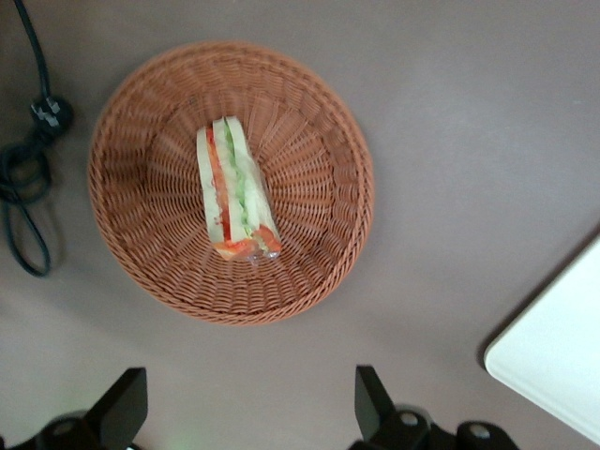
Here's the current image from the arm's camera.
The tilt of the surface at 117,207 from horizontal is 59°.
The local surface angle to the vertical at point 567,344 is 89°.
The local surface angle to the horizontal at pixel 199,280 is 59°.
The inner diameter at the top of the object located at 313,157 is 10.6 in.
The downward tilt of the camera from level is 73°.
